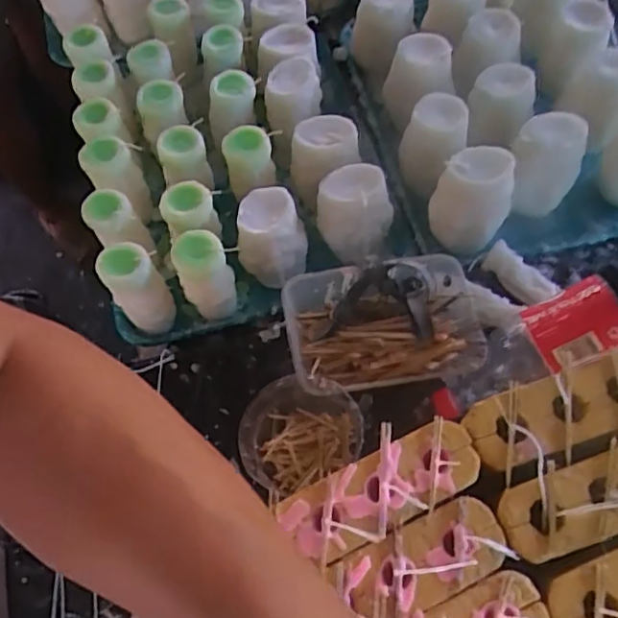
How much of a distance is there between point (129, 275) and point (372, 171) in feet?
0.890

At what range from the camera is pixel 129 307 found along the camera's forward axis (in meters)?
0.638

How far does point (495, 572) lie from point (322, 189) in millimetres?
401

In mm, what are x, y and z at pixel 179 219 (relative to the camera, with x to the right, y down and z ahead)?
(-134, -93, 630)

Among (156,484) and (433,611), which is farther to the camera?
(433,611)

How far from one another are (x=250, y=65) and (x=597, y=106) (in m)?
0.428

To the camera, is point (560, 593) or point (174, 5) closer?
point (560, 593)

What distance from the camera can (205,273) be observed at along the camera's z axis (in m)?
0.595

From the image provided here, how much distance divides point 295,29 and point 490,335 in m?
0.460

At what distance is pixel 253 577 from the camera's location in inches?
9.44

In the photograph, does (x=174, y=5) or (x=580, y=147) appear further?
(x=174, y=5)

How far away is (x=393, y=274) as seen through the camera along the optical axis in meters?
0.568

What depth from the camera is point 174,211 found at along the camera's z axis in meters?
0.630

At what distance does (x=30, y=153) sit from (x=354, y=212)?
3.098ft

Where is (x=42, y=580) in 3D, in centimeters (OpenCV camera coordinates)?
(-23.7, 24.2, 54.0)

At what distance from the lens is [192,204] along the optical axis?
2.073ft

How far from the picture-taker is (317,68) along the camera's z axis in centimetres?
75.1

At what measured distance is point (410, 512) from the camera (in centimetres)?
35.4

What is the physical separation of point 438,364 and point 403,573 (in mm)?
231

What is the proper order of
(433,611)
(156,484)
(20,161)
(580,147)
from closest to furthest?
(156,484) → (433,611) → (580,147) → (20,161)

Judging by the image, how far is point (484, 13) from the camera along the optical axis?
2.278 ft

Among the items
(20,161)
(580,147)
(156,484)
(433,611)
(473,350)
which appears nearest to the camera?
(156,484)

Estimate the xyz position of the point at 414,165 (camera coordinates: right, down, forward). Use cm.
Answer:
(12.1, -16.5, 69.4)
